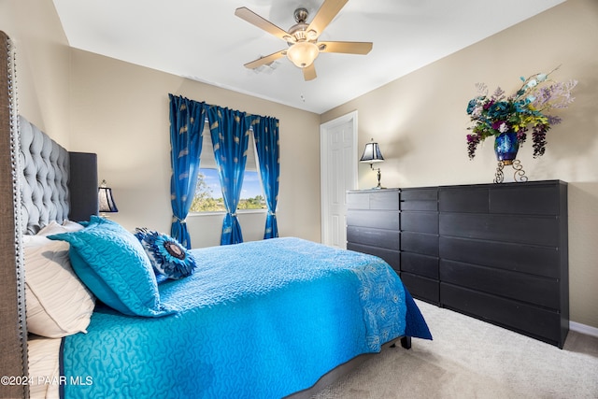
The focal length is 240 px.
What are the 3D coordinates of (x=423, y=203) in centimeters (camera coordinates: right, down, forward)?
(135, 4, 264)

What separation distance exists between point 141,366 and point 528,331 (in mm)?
2689

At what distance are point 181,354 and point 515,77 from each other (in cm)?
343

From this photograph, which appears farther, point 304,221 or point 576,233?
point 304,221

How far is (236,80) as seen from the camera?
3.38 m

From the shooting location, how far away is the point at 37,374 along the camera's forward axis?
0.75 m

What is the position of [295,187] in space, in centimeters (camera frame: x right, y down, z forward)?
(-6, -22, 434)

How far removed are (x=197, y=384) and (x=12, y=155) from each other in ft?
3.17

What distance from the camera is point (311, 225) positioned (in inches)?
178

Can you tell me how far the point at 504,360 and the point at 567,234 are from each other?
1219 mm

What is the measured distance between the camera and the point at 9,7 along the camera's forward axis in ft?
4.33

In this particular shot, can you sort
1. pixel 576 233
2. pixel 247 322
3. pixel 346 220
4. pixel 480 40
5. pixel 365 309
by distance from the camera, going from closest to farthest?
pixel 247 322 → pixel 365 309 → pixel 576 233 → pixel 480 40 → pixel 346 220

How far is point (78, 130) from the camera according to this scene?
2656 millimetres

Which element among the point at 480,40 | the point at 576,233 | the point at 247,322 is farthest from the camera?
the point at 480,40

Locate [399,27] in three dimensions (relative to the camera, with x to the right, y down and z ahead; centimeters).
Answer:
(97, -167, 236)

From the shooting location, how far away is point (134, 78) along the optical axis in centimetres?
295

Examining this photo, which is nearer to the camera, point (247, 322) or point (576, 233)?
point (247, 322)

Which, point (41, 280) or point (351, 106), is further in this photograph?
point (351, 106)

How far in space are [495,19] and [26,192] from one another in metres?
3.77

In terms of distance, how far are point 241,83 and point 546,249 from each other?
3.75 metres

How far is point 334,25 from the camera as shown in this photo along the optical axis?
2.31 metres

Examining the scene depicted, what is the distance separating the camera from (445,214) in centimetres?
246

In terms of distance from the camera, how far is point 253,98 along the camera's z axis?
3877 millimetres
